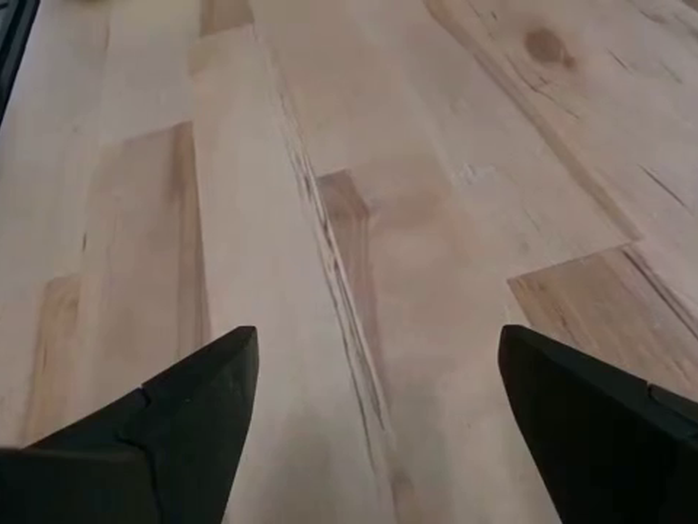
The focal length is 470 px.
**the point at (263, 467) or the point at (118, 89) nearer to camera
[A] the point at (118, 89)
[B] the point at (263, 467)**
B

**Estimate the camera's range to the point at (19, 192).
[A] 8 inches
[B] 13 inches**
A

**What distance is the point at (82, 389) from the camera at?
[A] 3 inches
[B] 5 inches**
B

**Estimate depth: the point at (61, 341).
[A] 6 inches
[B] 3 inches
[C] 2 inches**
A

